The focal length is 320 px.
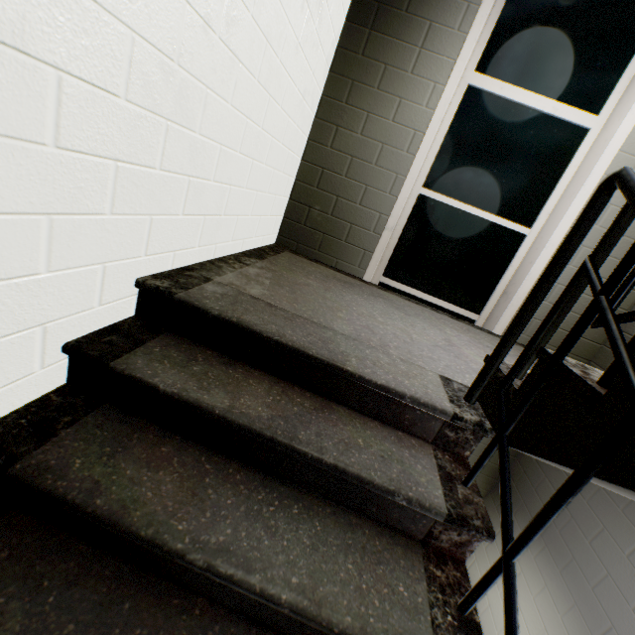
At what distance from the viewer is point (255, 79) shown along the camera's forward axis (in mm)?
1528

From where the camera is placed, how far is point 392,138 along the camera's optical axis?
8.39ft

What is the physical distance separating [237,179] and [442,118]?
5.69 ft

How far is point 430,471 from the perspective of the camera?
3.69 ft

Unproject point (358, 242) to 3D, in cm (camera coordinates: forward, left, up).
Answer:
(285, -37, 67)

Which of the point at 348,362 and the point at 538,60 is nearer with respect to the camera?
the point at 348,362

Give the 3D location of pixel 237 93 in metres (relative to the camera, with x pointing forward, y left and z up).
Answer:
(1.43, 0.36, 1.01)

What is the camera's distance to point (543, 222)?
8.80 ft

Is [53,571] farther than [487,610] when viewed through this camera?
No

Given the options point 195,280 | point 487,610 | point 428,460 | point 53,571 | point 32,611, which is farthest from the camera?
point 487,610

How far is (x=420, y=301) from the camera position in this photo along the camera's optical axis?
3088 mm

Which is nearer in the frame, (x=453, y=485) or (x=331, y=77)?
(x=453, y=485)

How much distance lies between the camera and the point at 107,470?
2.97 feet

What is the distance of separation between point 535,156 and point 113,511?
3.41 meters

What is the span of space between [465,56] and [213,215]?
221 cm

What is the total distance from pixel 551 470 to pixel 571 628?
103 centimetres

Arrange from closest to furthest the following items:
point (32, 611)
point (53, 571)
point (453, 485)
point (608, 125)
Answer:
1. point (32, 611)
2. point (53, 571)
3. point (453, 485)
4. point (608, 125)

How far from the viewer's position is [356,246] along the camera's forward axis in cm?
286

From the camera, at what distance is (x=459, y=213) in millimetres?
2801

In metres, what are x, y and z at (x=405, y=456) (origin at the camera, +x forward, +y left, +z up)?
(1.15, -0.32, -0.50)

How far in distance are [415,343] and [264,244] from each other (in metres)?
1.56

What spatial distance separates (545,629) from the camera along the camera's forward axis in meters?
2.24

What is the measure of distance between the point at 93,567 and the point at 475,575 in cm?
358
